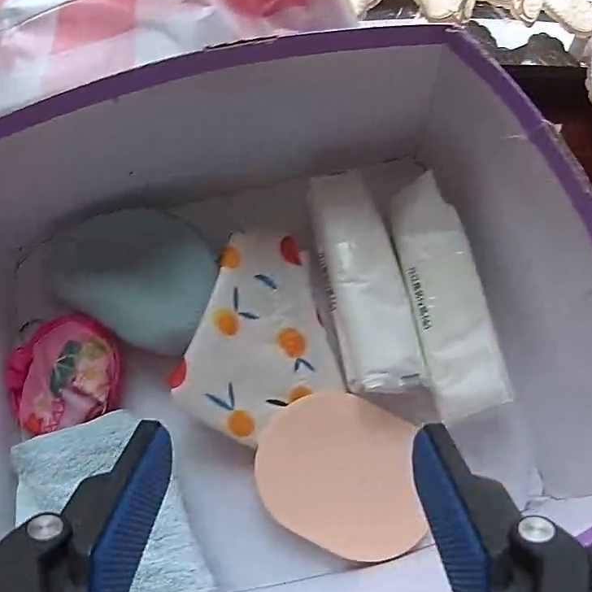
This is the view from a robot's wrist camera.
From the camera's view, would pushing the peach sponge on its left side make it slide toward the pink pouch?
no
Packing a shelf left to right in the order shown in the photo, does the pink pouch go in before or after the peach sponge?
before
